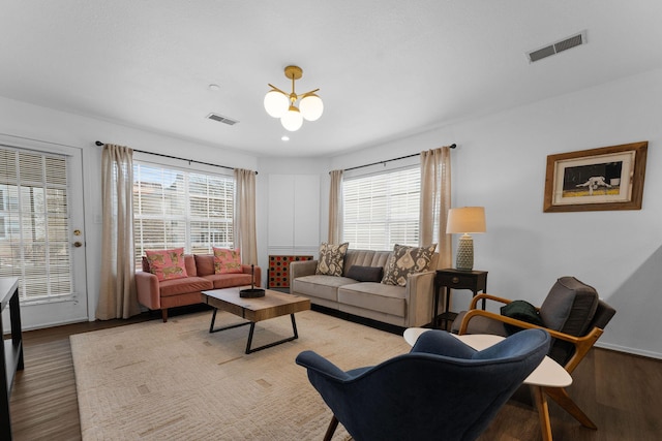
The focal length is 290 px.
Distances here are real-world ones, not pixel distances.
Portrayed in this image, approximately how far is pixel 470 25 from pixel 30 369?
423 cm

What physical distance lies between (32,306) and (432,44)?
486 cm

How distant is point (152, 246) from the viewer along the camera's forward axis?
420cm

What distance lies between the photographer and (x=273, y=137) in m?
4.39

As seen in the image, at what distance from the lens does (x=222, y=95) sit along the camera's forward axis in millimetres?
2977

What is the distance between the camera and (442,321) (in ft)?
11.2

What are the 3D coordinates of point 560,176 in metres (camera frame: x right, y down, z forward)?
(2.42, -0.47, 3.02)

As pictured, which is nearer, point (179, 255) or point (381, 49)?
point (381, 49)

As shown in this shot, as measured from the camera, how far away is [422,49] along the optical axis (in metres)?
2.21

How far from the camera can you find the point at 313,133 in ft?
13.8

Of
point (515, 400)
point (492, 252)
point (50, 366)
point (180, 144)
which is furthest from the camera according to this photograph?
point (180, 144)

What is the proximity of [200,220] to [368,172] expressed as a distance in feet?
9.59

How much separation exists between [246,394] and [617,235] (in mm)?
3542

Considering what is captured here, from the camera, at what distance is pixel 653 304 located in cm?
256

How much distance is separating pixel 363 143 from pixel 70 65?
3.53 metres

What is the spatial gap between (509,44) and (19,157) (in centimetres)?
498

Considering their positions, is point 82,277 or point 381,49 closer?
point 381,49

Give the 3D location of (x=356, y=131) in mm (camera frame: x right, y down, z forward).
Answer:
(363, -1275, 4098)

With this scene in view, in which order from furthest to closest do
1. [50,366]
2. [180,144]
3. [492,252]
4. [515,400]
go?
[180,144], [492,252], [50,366], [515,400]

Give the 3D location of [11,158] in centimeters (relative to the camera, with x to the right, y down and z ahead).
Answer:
(-353, -69, 316)

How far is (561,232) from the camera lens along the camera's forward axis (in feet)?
9.87

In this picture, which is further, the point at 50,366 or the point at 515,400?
the point at 50,366

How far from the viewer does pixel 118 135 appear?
382cm
